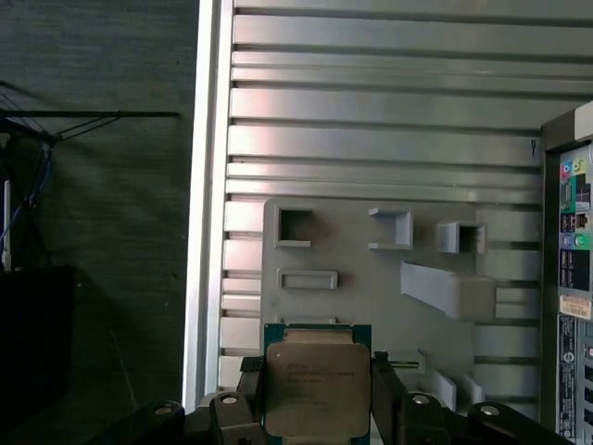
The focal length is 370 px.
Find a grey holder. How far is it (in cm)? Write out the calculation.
Pixel: (466, 297)
Edges: (443, 311), (451, 271)
Span in the image = sqrt((451 - 443)**2 + (311 - 271)**2) = 41 px
Physical span ~ 2.7 cm
Distance from the camera = focal length * physical span / span in the image = 370 * 2.7 / 41 = 24.4 cm
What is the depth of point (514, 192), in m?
0.38
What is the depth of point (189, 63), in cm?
126.8
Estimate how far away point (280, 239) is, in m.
0.34
